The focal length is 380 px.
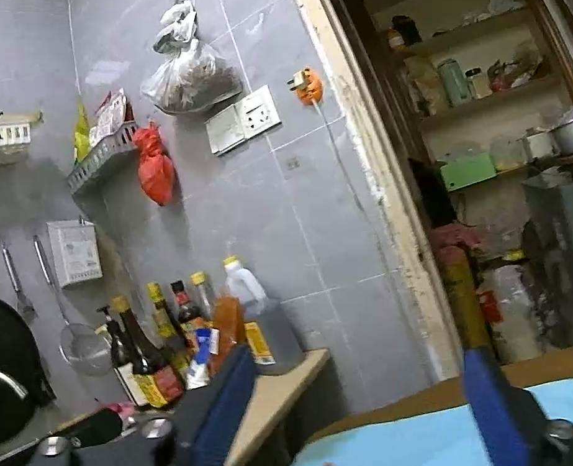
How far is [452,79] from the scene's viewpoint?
167.4 centimetres

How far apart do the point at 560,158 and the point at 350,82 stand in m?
0.961

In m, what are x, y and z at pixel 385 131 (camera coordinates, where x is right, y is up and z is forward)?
(0.185, 0.196, 0.696)

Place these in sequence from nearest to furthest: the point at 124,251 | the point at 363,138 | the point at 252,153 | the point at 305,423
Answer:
the point at 363,138, the point at 252,153, the point at 305,423, the point at 124,251

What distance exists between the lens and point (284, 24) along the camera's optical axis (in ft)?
2.265

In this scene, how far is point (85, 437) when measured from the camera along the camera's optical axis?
15.2cm

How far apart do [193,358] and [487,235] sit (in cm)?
143.7

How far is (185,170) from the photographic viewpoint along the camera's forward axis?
0.864 m

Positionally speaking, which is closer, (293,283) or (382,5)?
(293,283)

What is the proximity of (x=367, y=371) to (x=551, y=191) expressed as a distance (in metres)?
0.721

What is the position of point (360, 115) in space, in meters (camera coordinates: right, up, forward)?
(0.131, 0.218, 0.670)

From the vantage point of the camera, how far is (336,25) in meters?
0.675

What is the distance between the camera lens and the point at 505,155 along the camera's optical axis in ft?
5.304

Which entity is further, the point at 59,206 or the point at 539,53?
the point at 539,53

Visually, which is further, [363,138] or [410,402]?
[363,138]

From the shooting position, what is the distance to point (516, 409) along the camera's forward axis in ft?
0.244

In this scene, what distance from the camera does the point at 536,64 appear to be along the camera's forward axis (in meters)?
1.477

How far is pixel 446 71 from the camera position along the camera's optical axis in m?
1.689

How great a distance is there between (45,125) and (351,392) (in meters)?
1.086

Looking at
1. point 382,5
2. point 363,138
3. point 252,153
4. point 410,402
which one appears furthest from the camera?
point 382,5

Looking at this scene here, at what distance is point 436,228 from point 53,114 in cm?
158.9

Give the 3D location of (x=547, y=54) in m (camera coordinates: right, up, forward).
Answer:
(1.249, 0.934, 1.428)

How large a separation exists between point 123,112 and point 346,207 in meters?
0.633
